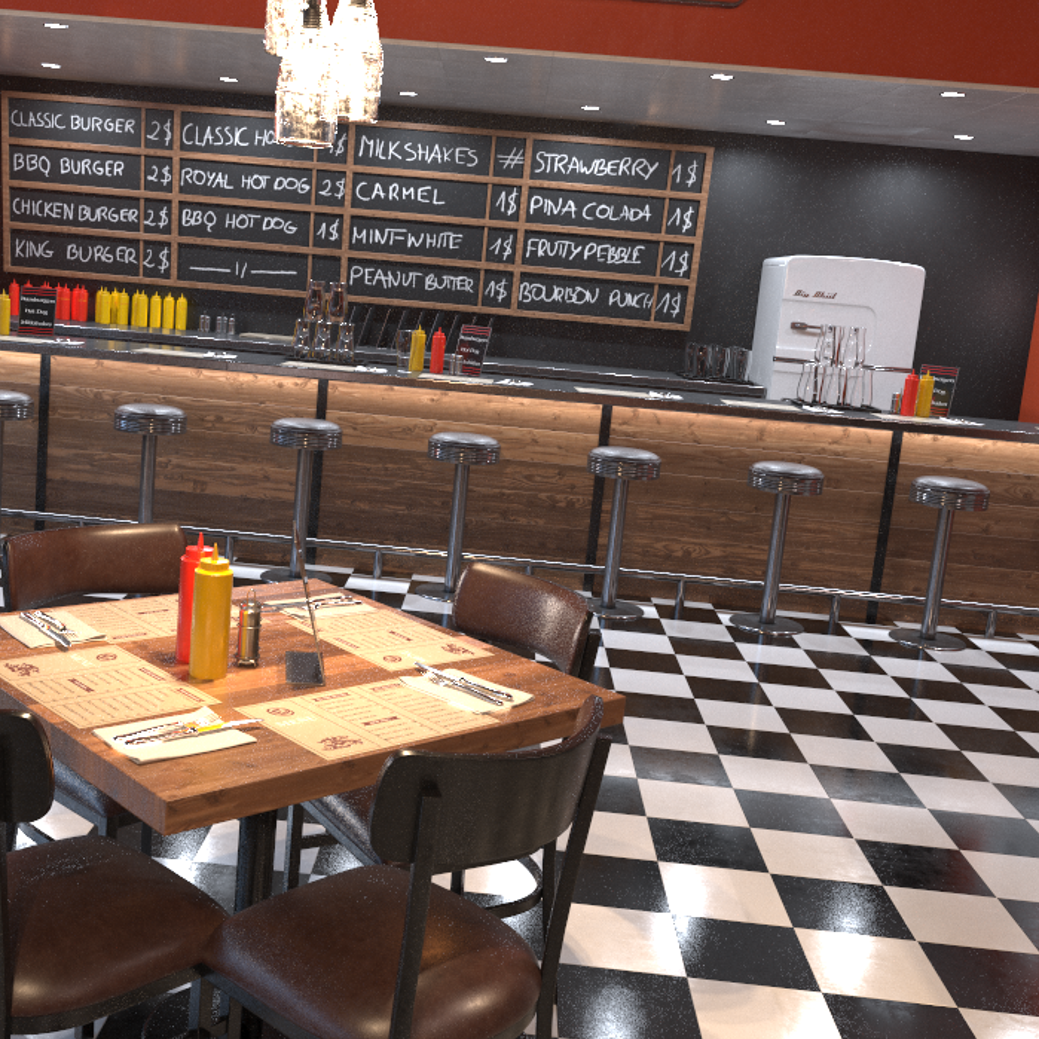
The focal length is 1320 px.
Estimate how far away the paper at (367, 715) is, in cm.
219.4
